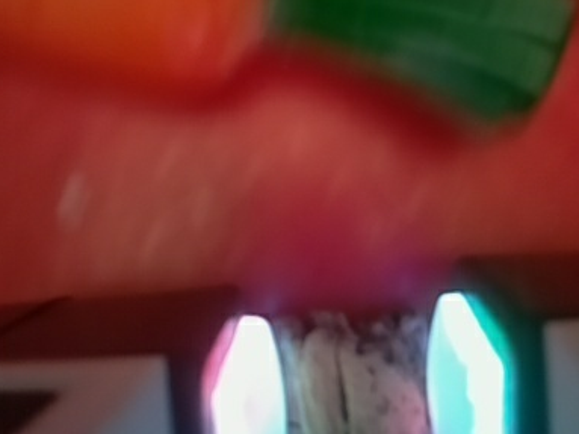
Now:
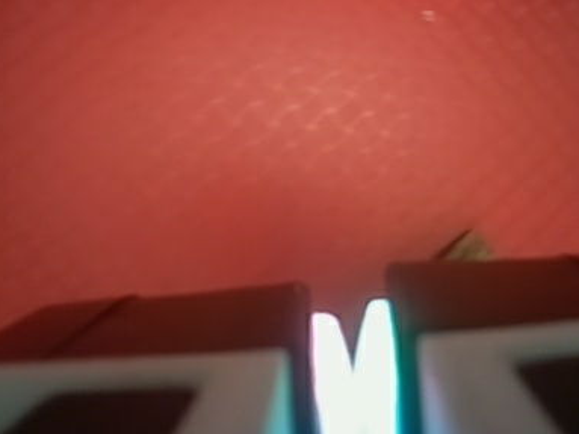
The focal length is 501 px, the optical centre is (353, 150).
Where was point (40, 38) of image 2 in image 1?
out of view
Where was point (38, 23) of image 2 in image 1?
out of view
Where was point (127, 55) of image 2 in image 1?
out of view
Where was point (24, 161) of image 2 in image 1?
out of view
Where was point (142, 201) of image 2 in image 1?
out of view
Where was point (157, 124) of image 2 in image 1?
out of view
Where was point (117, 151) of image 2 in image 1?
out of view
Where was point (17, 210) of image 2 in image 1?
out of view
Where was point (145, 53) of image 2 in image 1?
out of view
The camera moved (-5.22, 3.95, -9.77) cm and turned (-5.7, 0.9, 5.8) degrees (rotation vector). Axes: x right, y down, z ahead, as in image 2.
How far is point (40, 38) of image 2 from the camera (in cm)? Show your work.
In image 1: out of view, so can't triangulate
Estimated depth ≈ 15.4 cm
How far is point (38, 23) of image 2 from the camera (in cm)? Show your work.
In image 1: out of view, so can't triangulate
Estimated depth ≈ 15.4 cm
